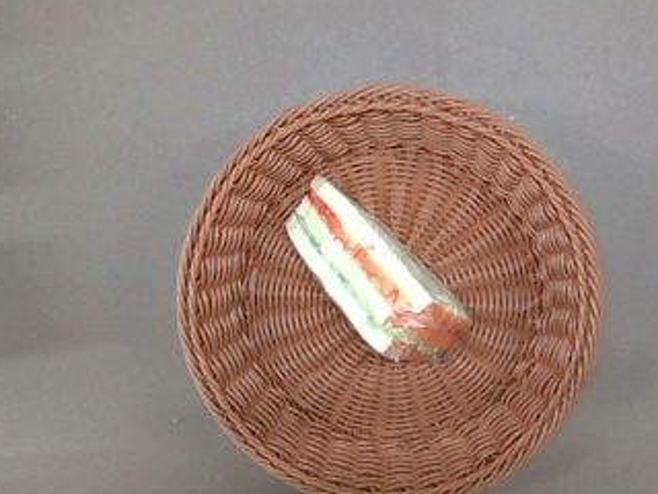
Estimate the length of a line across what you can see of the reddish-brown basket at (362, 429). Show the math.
Actual size ≈ 28.8 cm
Opposite edges: (179, 297), (599, 297)
Size in pixels = 599 - 179 = 420 px
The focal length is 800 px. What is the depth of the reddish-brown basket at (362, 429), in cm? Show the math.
Distance from the camera = focal length · actual size / size in pixels = 800 · 28.8 / 420 = 54.9 cm
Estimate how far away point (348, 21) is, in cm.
57.3
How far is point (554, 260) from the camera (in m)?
0.567
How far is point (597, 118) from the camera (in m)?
0.584
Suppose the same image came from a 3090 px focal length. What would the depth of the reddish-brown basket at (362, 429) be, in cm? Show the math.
Distance from the camera = focal length · actual size / size in pixels = 3090 · 28.8 / 420 = 211.9 cm
